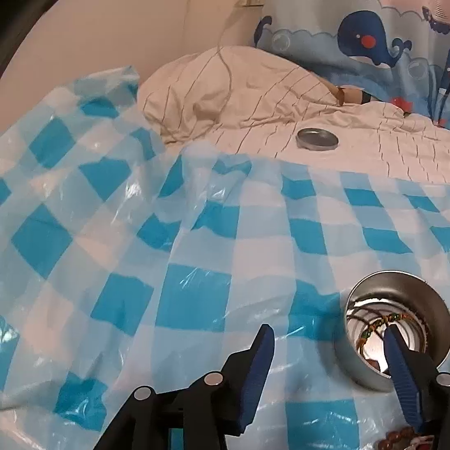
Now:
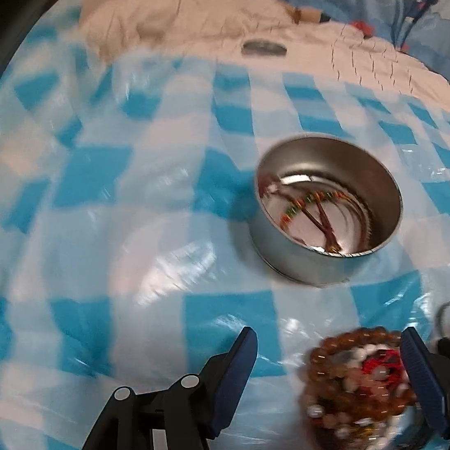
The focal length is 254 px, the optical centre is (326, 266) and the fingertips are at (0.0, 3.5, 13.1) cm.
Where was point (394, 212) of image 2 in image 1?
[446, 330]
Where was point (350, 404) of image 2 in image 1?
out of view
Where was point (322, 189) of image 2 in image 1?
[389, 311]
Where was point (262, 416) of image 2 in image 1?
out of view
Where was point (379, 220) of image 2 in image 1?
[434, 334]
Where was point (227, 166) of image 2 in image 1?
[313, 294]
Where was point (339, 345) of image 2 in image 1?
[401, 436]
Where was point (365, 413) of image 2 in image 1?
out of view
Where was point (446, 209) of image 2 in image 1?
out of view
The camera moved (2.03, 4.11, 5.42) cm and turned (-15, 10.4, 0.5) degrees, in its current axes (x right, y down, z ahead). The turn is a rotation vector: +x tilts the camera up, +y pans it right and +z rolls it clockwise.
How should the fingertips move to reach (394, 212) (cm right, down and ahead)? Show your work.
In image 1: (446, 330)
Lens distortion: too large to triangulate
Depth by eye: about 16.8 cm
Right of the camera: about 4.7 cm
Down from the camera: about -3.7 cm
From the fingertips = (right, down, depth) - fingertips = (4.7, -3.7, 16.8) - (0.0, 3.5, 13.1) = (4.7, -7.2, 3.7) cm
Would closing now pinch that exact spot? no
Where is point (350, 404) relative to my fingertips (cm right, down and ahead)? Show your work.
In image 1: out of view, so can't triangulate
Depth by eye: about 12.2 cm
Right of the camera: about 1.3 cm
Down from the camera: about 7.4 cm
From the fingertips = (right, down, depth) - fingertips = (1.3, 7.4, 12.2) - (0.0, 3.5, 13.1) = (1.3, 3.9, -0.9) cm
Would closing now pinch that exact spot? no
